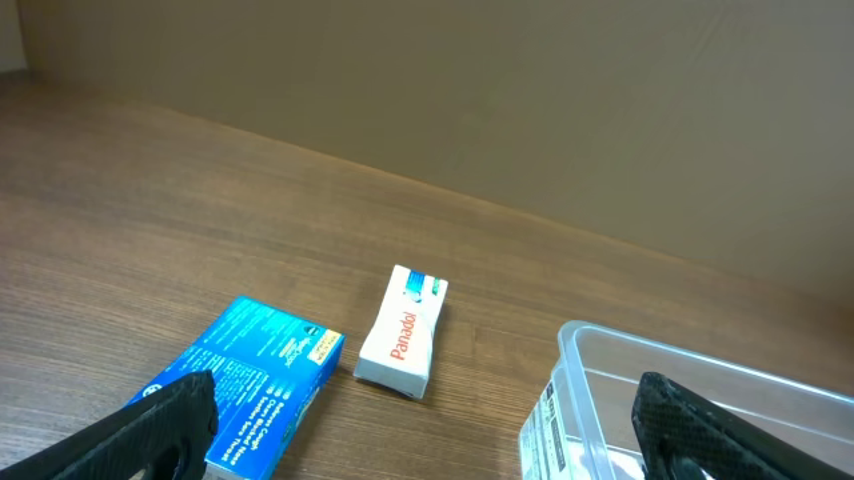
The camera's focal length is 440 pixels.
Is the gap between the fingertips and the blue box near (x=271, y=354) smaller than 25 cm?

yes

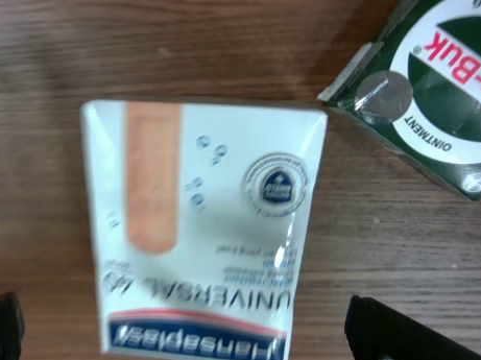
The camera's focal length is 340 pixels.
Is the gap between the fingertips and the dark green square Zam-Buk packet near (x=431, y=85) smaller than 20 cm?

yes

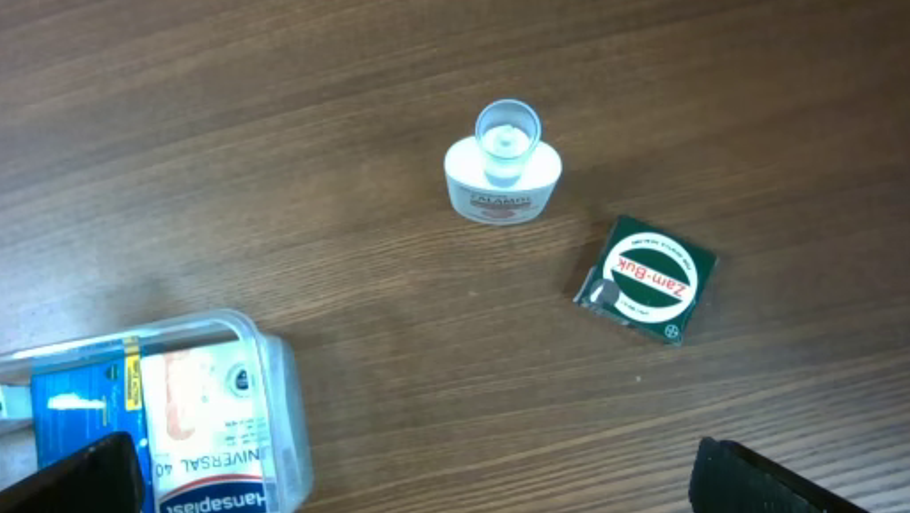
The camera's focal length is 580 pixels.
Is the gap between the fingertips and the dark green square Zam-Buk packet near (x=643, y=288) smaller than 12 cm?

no

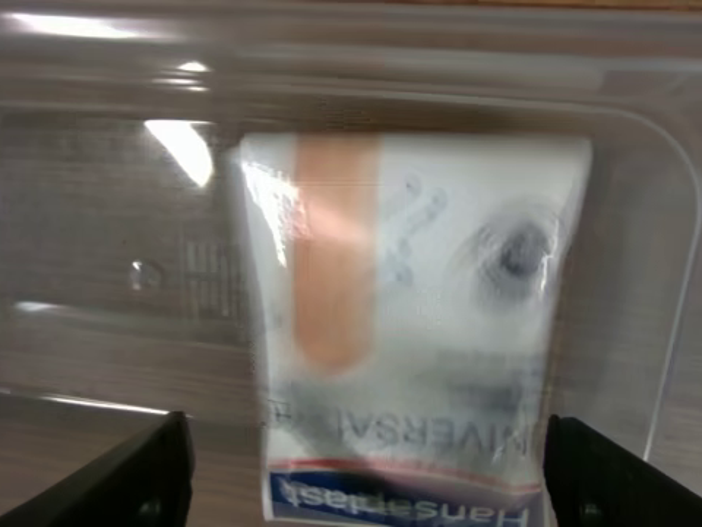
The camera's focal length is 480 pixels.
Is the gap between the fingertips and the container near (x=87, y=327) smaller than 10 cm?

no

